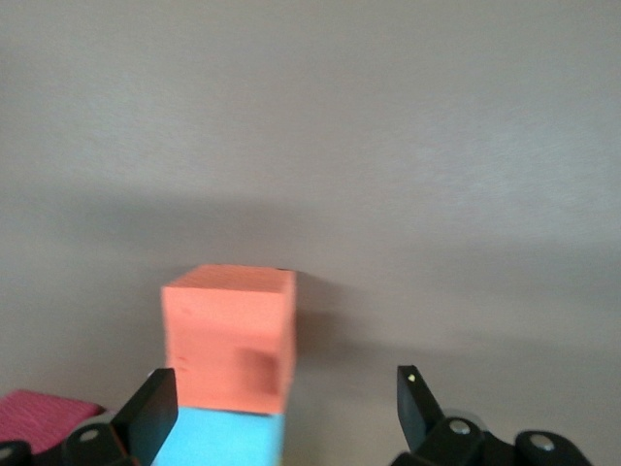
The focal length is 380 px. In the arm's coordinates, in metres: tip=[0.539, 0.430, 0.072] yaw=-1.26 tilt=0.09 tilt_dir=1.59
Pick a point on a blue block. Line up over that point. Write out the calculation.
Blue block: at (206, 437)
Spot straight below the gripper: (305, 318)
Gap right in the picture ≈ -0.044 m
Gap up in the picture ≈ -0.041 m
Picture right, in the arm's axes = (cos(yaw), sin(yaw)) = (cos(-1.26), sin(-1.26)) = (0.306, -0.952)
Picture up, in the arm's axes = (-sin(yaw), cos(yaw)) = (0.952, 0.306)
Move = gap right * picture right + gap up * picture up = -0.044 * (0.306, -0.952) + (-0.041) * (0.952, 0.306) = (-0.052, 0.029) m
Goal = tip + move = (0.539, 0.430) + (-0.052, 0.029) = (0.487, 0.459) m
Length of the move = sqrt((-0.052)^2 + 0.029^2) = 0.060 m
Lined up to begin with (within 0.02 m)? 0.060 >= 0.02, so no
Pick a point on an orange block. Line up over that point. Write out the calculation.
Orange block: at (229, 315)
Spot straight below the gripper: (305, 318)
Gap right in the picture ≈ -0.029 m
Gap up in the picture ≈ 0.022 m
Picture right, in the arm's axes = (cos(yaw), sin(yaw)) = (cos(-1.26), sin(-1.26)) = (0.306, -0.952)
Picture up, in the arm's axes = (-sin(yaw), cos(yaw)) = (0.952, 0.306)
Move = gap right * picture right + gap up * picture up = -0.029 * (0.306, -0.952) + 0.022 * (0.952, 0.306) = (0.012, 0.034) m
Goal = tip + move = (0.539, 0.430) + (0.012, 0.034) = (0.551, 0.464) m
Length of the move = sqrt(0.012^2 + 0.034^2) = 0.036 m
Lined up to begin with (within 0.02 m)? 0.036 >= 0.02, so no
